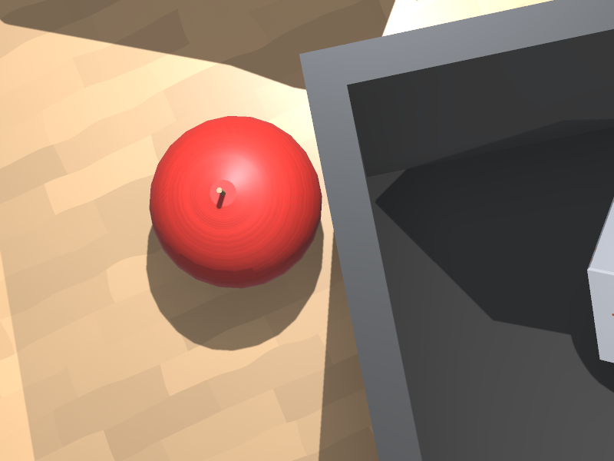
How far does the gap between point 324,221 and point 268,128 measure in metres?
0.07

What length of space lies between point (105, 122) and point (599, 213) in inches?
10.25

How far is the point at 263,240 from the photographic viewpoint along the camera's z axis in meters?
0.48

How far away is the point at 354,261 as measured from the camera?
1.079 feet

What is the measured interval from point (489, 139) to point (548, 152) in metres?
0.06

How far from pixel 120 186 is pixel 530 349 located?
228mm

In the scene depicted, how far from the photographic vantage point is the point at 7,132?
0.57 meters

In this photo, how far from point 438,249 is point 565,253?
63 mm

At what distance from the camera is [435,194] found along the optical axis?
1.790ft

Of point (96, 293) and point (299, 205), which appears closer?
point (299, 205)

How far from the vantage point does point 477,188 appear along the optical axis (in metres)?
0.54

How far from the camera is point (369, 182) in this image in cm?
54.9

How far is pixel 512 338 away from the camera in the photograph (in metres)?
0.54

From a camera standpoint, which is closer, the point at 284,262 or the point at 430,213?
the point at 284,262

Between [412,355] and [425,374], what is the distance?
0.01 meters

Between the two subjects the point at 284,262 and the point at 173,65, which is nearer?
the point at 284,262

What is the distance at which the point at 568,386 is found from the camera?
532mm

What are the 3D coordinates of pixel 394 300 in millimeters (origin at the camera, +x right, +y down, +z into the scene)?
(45, 36, 543)

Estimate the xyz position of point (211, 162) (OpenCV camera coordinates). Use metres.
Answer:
(-0.043, -0.031, 0.483)

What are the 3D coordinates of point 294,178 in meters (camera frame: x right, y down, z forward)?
(-0.006, -0.024, 0.490)

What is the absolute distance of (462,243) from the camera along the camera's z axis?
0.54 m
